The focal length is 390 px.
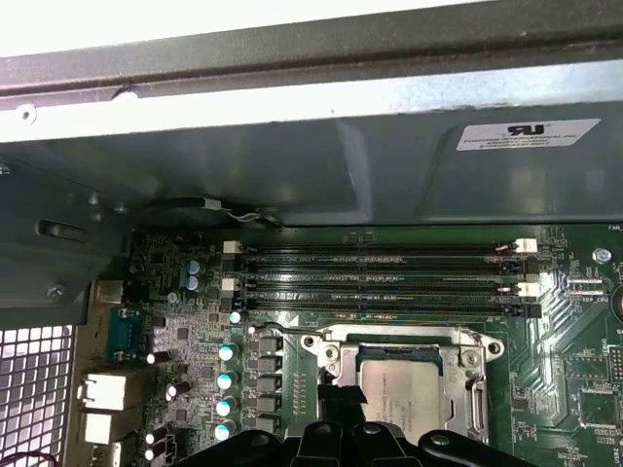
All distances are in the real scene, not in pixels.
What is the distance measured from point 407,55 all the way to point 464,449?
97 mm

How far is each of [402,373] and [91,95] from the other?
0.568ft

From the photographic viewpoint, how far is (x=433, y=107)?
64 mm

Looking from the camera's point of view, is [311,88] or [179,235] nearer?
[311,88]

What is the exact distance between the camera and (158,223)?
20.9 centimetres

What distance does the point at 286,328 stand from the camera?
0.697 feet

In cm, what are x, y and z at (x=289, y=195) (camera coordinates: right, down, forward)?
(-0.9, -1.9, 17.0)

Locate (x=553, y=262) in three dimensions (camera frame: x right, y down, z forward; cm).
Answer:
(12.3, 1.2, 19.3)

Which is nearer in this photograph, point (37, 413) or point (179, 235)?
point (37, 413)

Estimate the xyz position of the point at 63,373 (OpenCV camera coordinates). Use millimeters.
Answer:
(-122, 67, 190)

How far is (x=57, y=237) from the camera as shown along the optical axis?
154 mm

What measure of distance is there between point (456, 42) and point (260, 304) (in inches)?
6.92

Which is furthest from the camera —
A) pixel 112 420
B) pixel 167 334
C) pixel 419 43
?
pixel 167 334

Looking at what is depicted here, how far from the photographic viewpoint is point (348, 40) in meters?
0.066

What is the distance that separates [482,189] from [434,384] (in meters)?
0.099

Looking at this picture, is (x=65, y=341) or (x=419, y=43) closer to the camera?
(x=419, y=43)

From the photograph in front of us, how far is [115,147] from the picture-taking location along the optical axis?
119 mm

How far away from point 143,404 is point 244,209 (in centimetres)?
12.7

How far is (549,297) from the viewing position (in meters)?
0.190

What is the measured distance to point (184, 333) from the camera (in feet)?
0.729

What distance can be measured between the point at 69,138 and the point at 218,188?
0.284 ft

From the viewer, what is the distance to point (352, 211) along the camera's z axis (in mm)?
188

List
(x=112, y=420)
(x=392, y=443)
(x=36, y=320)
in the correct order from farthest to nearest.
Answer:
(x=112, y=420) → (x=36, y=320) → (x=392, y=443)
